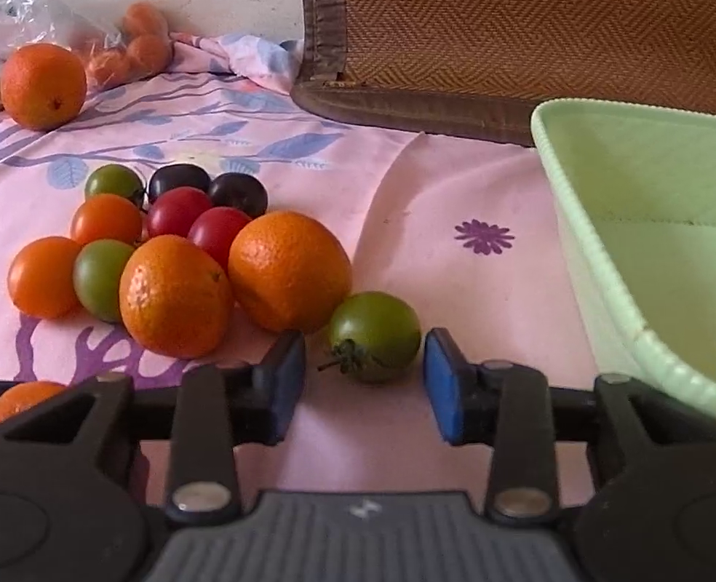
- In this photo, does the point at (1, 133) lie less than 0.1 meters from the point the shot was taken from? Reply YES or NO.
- NO
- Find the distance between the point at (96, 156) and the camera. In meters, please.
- about 0.289 meters
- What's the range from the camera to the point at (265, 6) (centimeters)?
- about 40.6 centimeters
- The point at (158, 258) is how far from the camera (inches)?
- about 6.1 inches
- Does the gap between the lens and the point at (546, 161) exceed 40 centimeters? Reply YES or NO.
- NO
